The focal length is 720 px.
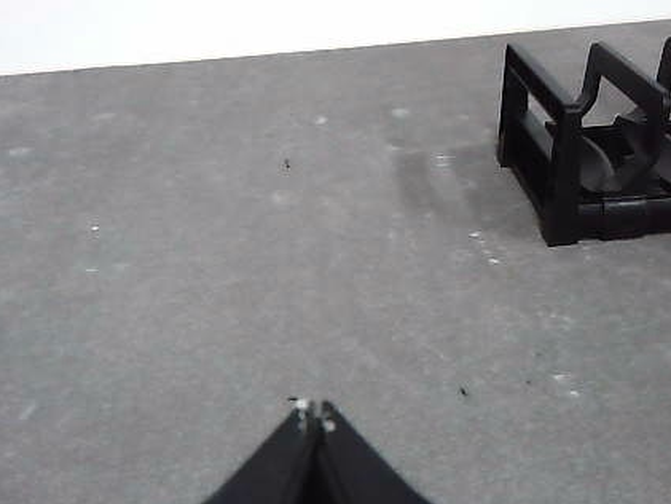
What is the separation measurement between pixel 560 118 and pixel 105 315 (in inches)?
9.97

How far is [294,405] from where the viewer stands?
0.999ft

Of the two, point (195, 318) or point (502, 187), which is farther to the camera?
point (502, 187)

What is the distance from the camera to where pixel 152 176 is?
1.667 feet

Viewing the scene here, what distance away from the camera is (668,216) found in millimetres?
401

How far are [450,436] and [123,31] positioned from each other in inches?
22.92

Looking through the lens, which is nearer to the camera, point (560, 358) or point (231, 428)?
point (231, 428)

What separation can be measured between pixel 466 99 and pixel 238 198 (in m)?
0.233

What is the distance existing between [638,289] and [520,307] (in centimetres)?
5.9

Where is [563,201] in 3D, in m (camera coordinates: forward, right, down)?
(0.396, 0.123, -0.027)

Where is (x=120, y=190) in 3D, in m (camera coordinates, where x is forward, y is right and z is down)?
(0.493, -0.147, -0.042)

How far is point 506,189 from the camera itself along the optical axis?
46.5cm

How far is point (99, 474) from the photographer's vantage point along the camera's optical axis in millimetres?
278

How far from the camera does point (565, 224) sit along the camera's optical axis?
0.401 meters

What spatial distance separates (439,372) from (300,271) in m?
0.108

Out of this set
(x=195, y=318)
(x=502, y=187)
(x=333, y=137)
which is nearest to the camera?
(x=195, y=318)

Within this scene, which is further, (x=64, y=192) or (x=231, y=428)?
(x=64, y=192)

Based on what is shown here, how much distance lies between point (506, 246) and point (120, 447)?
9.11 inches

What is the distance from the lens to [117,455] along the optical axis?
286 mm

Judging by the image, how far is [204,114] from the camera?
2.000ft

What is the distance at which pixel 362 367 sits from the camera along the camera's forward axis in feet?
1.063

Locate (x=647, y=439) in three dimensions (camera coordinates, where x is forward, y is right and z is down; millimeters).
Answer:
(279, 119, 72)

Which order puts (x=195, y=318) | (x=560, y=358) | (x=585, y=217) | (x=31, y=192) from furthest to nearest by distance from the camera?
1. (x=31, y=192)
2. (x=585, y=217)
3. (x=195, y=318)
4. (x=560, y=358)
